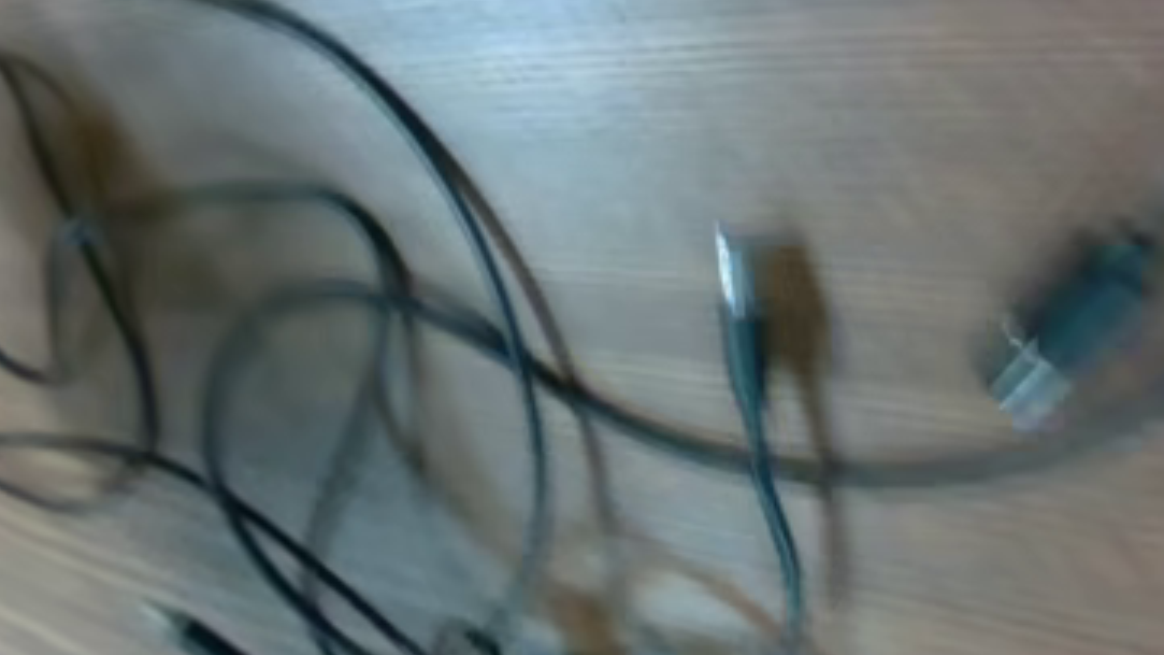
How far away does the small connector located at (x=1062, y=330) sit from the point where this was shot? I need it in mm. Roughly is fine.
~170 mm
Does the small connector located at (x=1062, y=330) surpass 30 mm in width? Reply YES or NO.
NO
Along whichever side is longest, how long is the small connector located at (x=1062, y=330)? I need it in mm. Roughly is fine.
~35 mm
